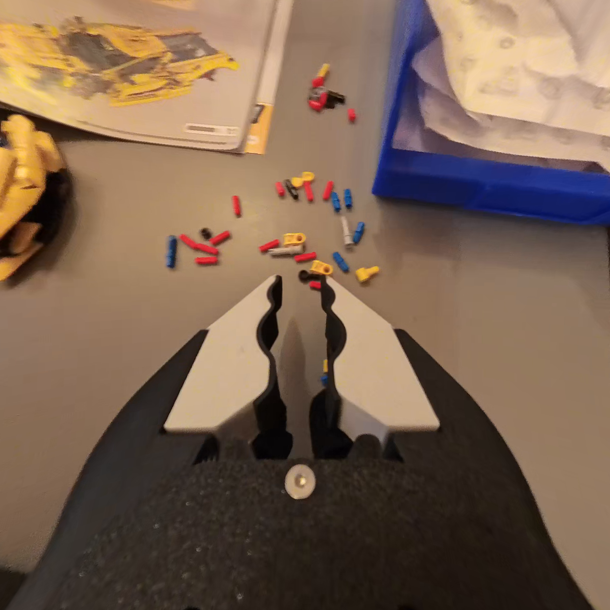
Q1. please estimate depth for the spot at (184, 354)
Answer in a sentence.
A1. The picture puts the spot at (184, 354) at a depth of 8.4 centimetres.

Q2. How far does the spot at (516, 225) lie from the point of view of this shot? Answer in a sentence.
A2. The spot at (516, 225) lies at roughly 19.5 centimetres from the camera.

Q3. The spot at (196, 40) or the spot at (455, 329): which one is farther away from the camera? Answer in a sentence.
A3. Of the spot at (196, 40) and the spot at (455, 329), the one sitting further away is the spot at (196, 40).

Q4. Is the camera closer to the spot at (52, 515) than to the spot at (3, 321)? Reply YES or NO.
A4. YES

